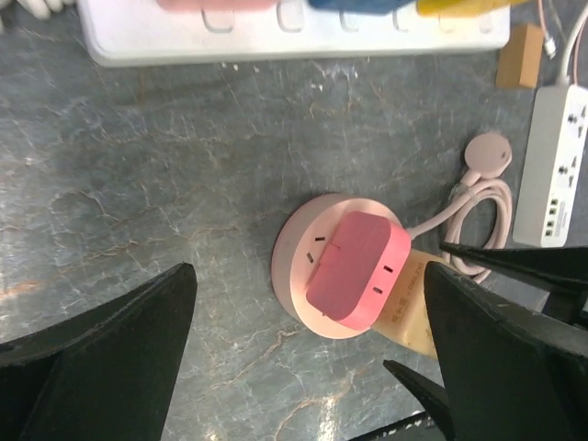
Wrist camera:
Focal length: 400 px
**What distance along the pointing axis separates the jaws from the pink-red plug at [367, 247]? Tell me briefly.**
About 4.8 cm.

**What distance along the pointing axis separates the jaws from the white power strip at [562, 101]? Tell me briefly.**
About 24.3 cm.

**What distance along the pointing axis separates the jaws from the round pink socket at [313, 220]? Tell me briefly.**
About 7.6 cm.

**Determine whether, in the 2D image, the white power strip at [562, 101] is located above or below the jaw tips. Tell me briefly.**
In the 2D image, the white power strip at [562, 101] is above the jaw tips.

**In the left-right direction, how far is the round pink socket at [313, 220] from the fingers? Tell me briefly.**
Probably 0.3 cm right.

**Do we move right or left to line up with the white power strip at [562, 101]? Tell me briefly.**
Pretty sure it's right.

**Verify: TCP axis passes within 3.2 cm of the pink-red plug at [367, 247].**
No

